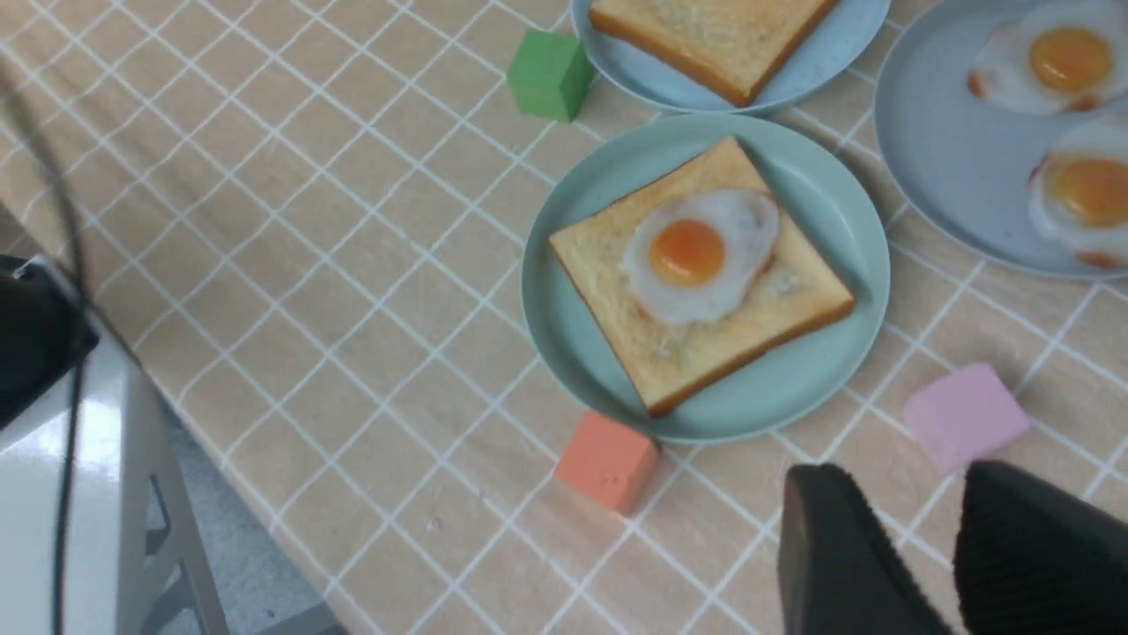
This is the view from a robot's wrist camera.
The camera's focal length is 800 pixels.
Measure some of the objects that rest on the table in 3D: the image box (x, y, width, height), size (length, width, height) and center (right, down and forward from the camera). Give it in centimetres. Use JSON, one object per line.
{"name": "light green plate", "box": [521, 115, 369, 327], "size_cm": [18.4, 17.7, 1.5], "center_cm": [7.0, -2.4, 41.8]}
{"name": "green block", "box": [507, 29, 88, 93], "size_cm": [4.0, 4.0, 3.3], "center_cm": [-0.6, -13.7, 47.1]}

